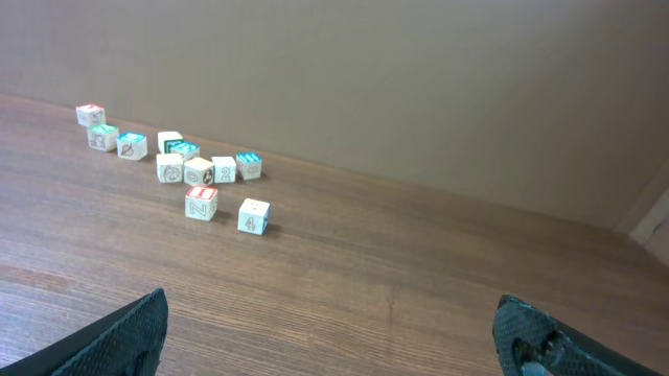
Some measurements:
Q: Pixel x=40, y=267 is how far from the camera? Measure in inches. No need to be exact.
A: 12 in
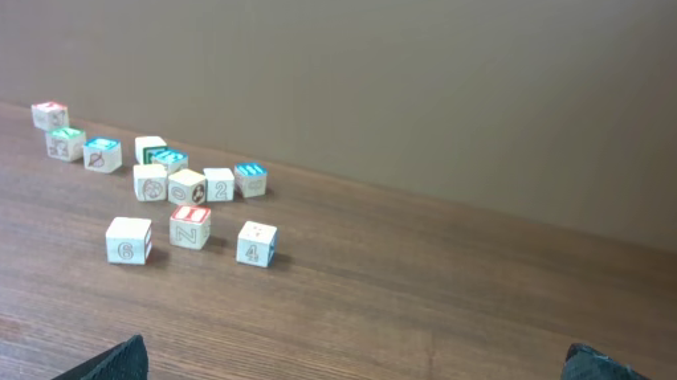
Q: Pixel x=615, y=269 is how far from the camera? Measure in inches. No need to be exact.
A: 21 in
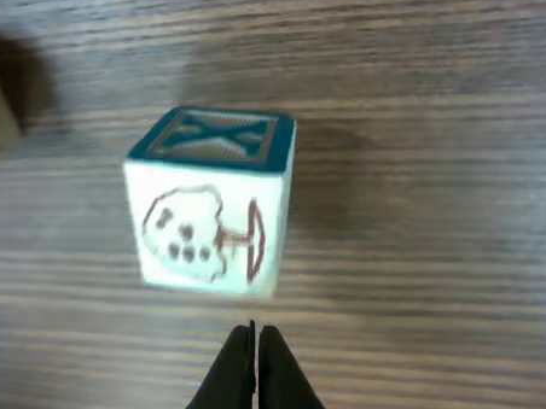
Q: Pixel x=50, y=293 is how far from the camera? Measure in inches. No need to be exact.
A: 5 in
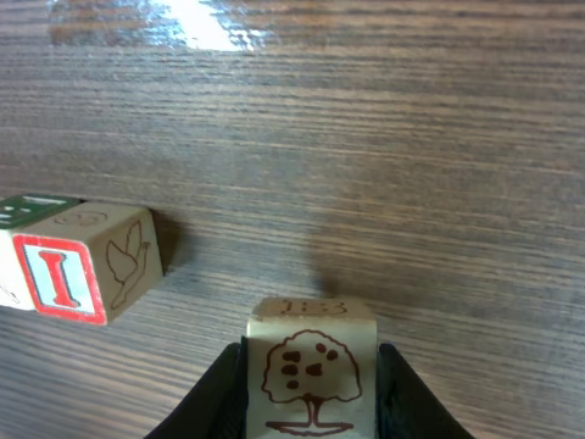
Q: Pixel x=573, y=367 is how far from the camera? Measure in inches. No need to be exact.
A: 4 in
